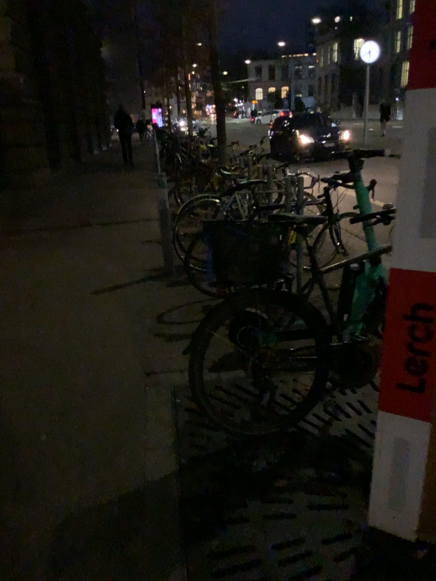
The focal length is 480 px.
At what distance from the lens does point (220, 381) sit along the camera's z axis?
2.61m

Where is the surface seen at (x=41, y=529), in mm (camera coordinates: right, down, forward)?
(-648, 901, 1769)

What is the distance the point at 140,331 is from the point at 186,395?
34.8 inches

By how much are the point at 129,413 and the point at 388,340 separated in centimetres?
145

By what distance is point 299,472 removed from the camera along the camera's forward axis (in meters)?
2.05

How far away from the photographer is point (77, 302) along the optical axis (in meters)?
3.96

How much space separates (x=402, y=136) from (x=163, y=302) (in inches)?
110

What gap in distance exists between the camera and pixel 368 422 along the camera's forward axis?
2.37 meters

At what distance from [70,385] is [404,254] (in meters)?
2.01

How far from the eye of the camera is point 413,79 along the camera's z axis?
1.29 metres

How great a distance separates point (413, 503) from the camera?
1.67 metres

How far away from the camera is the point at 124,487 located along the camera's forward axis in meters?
1.97

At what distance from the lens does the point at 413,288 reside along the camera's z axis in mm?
1443

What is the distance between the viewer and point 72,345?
3207 millimetres

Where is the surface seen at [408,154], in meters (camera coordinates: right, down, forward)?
(0.53, -0.36, 1.33)

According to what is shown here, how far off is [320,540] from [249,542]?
0.82ft

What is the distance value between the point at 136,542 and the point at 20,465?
2.27 ft

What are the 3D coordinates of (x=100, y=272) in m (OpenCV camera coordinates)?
(-1.13, -0.11, 4.62)
